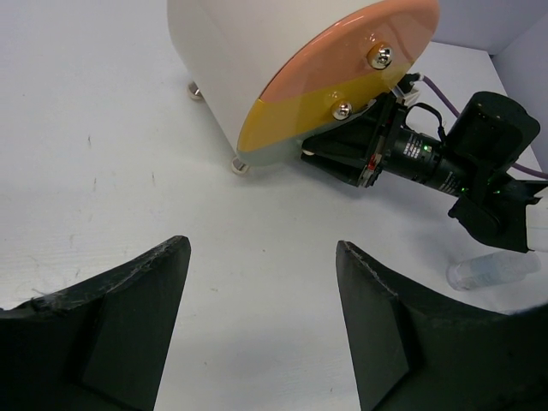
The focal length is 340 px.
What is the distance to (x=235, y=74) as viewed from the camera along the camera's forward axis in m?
0.296

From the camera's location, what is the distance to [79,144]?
0.393m

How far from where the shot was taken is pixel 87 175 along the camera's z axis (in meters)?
0.384

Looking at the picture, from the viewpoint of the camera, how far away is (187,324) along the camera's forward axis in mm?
360

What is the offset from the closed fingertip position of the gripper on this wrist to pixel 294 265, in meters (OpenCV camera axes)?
(0.031, 0.055, 0.274)

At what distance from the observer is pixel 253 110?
289mm

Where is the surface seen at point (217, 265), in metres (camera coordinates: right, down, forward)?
(-0.066, 0.066, 0.394)

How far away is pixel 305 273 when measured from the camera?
424 mm

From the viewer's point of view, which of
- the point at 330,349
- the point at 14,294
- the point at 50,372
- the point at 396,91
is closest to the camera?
the point at 50,372

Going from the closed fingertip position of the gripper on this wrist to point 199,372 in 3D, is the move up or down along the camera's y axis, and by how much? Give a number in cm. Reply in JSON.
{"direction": "down", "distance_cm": 15.4}

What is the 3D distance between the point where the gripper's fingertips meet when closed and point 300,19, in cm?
18.8

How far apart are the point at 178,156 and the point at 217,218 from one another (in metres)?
0.095

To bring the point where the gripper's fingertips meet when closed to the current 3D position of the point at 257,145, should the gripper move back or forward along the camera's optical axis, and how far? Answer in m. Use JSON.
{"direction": "forward", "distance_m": 0.194}

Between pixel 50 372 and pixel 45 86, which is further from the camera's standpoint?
pixel 45 86

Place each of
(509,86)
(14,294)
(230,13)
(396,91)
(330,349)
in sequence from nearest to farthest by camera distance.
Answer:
1. (230,13)
2. (14,294)
3. (330,349)
4. (396,91)
5. (509,86)

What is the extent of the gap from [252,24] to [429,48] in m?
0.568

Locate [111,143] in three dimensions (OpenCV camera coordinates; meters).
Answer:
(-0.197, -0.079, 0.406)

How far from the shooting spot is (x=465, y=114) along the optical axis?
1.163 feet

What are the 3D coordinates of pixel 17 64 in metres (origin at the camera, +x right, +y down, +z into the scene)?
(-0.311, -0.175, 0.404)

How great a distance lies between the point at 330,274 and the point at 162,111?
30.6 centimetres

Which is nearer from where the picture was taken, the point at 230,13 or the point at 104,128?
the point at 230,13

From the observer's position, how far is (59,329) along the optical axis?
6.2 centimetres

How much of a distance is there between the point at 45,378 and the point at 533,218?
396mm

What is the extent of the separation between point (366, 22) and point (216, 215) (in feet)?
0.859

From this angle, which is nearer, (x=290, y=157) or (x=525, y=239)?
(x=525, y=239)

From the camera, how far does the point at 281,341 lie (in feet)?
1.263

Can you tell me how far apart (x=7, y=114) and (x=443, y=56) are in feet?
2.482
